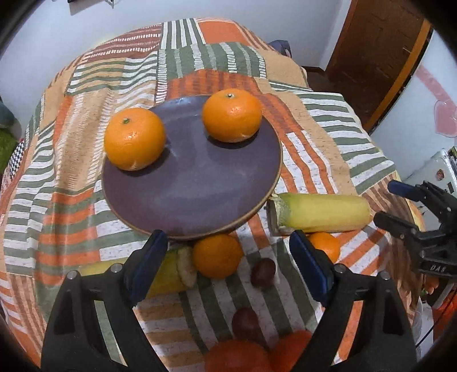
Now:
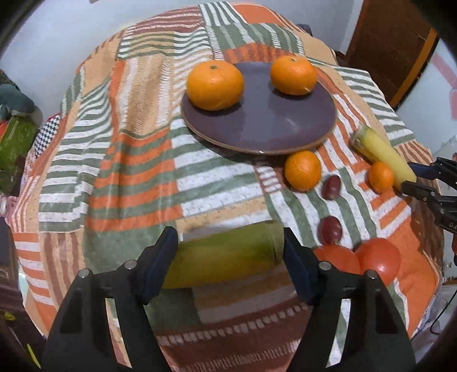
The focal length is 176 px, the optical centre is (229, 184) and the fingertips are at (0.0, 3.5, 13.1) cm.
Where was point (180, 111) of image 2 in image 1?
[102, 170]
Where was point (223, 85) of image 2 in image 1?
[134, 144]
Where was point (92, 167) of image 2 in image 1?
[36, 222]
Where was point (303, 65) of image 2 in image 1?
[240, 103]
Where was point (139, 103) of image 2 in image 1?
[74, 154]
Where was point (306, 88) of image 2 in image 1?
[243, 135]
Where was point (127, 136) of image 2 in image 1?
[60, 195]
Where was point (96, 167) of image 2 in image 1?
[39, 222]
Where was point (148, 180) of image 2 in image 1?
[77, 243]
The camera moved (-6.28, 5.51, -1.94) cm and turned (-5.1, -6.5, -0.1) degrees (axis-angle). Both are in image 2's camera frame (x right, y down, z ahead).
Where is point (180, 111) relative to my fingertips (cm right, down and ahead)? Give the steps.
Match in image 1: (102, 170)
Lens distortion: too large to triangulate
Depth by eye ≈ 18.8 cm
Right of the camera ≈ -5.7 cm
Down from the camera ≈ -8.5 cm
From the fingertips = (right, down, depth) − fingertips = (-5.7, -8.5, 18.8) − (0.0, 3.5, 13.1) = (-5.7, -12.0, 5.7) cm
Would the fingertips close on that exact spot? no
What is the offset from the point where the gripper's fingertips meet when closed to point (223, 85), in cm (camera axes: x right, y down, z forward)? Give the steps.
Match in image 1: (134, 144)
Lens distortion: too large to triangulate
Depth by eye ≈ 16.2 cm
Right of the camera ≈ -0.6 cm
Down from the camera ≈ -10.2 cm
From the fingertips = (right, down, depth) − fingertips = (-0.6, -10.2, 16.2) − (0.0, 3.5, 13.1) = (-0.6, -13.7, 3.1) cm
Would the fingertips close on that exact spot? no
